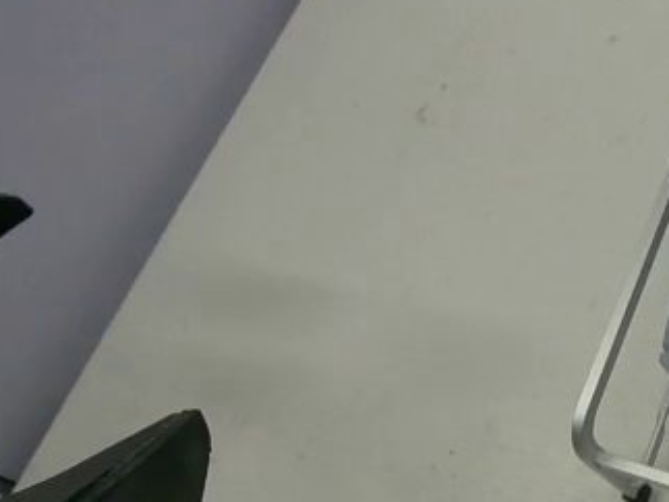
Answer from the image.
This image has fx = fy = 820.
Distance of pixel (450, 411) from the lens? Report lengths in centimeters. about 55.1 centimeters
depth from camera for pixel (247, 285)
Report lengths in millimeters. about 780 millimeters
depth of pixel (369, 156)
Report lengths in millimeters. about 762 millimeters
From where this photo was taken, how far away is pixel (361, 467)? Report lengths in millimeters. about 576 millimeters
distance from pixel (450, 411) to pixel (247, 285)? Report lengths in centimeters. about 28.9 centimeters
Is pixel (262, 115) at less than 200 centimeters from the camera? yes
